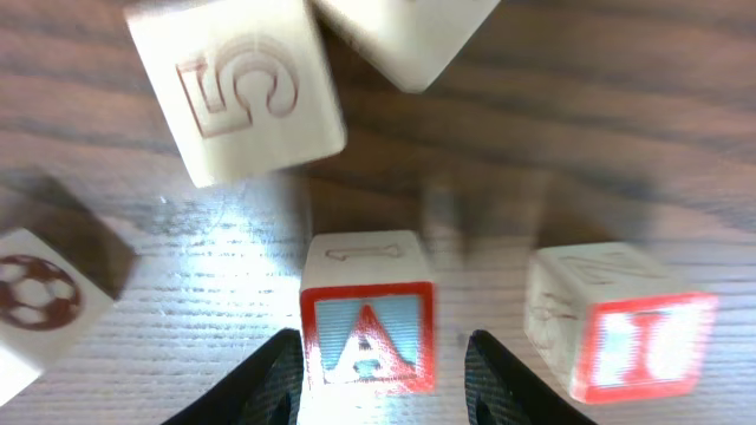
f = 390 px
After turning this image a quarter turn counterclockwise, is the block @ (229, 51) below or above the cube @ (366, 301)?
Below.

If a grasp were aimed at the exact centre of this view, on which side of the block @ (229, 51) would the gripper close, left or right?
Right.

